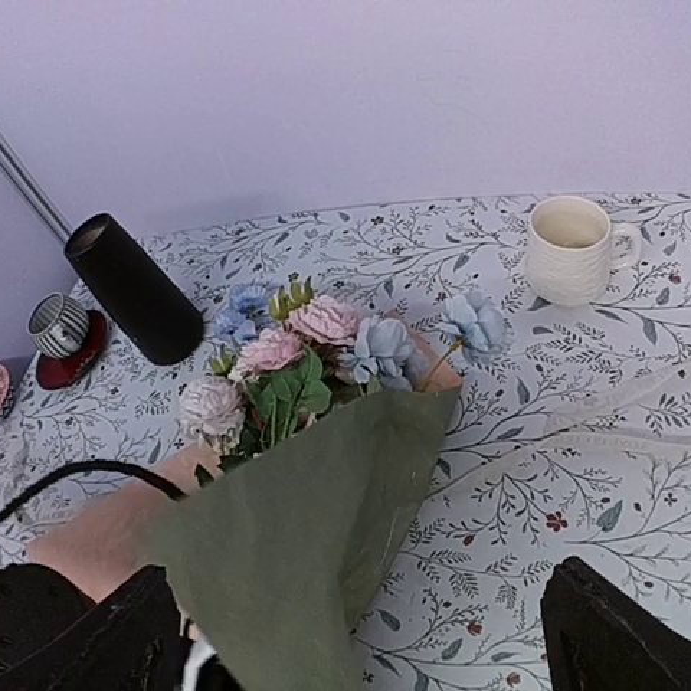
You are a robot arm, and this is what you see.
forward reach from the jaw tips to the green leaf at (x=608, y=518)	21cm
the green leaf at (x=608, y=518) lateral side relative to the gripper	right
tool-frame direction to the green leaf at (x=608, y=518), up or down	down
